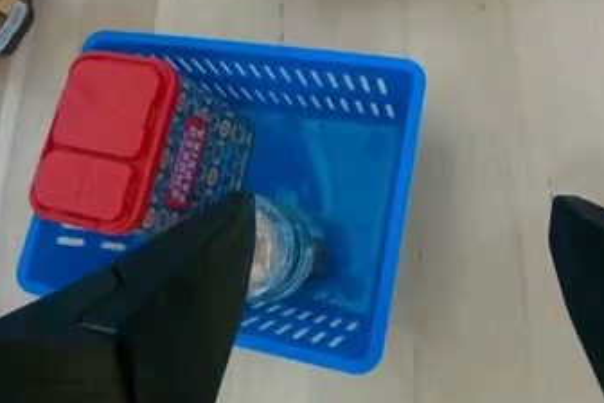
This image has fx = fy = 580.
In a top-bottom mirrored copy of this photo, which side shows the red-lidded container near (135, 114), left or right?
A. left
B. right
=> A
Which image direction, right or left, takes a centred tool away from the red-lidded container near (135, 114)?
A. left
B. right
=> B
